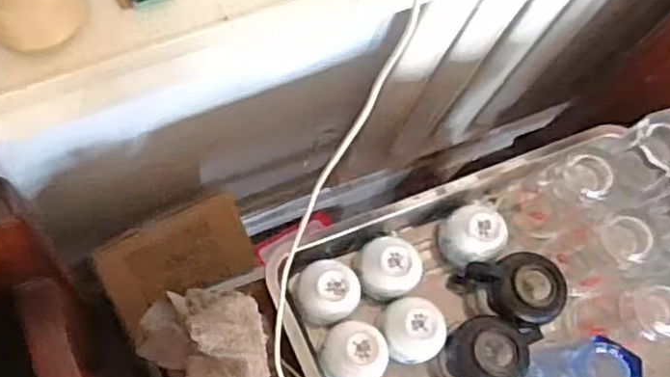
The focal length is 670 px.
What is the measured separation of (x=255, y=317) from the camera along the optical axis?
61.6 cm

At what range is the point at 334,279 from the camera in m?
0.645

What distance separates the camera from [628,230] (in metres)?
0.673

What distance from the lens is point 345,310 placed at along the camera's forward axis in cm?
64.3

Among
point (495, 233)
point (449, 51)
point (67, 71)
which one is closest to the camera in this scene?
point (67, 71)

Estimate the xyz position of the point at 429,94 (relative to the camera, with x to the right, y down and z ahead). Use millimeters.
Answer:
(113, -116, 895)

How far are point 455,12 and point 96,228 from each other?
531 millimetres

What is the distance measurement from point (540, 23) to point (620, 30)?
17.6cm

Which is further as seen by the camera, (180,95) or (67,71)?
(180,95)

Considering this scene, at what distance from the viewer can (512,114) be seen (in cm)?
111.0

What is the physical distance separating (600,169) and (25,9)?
1.753ft

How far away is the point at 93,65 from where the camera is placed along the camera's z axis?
1.221 ft

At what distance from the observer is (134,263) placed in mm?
754

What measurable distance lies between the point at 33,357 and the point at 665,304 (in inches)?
21.81

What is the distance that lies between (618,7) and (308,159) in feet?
1.429

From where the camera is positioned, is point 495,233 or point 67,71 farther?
point 495,233

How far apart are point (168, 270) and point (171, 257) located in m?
0.015

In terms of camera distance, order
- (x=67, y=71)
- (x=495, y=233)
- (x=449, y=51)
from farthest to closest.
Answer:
1. (x=449, y=51)
2. (x=495, y=233)
3. (x=67, y=71)

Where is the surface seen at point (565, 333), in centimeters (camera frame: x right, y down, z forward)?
(22.6, 14.8, 72.2)

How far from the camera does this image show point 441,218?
729 mm

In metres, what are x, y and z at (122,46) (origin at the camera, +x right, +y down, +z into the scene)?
(-0.122, -0.082, 0.378)

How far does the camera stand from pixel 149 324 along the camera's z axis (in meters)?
0.638
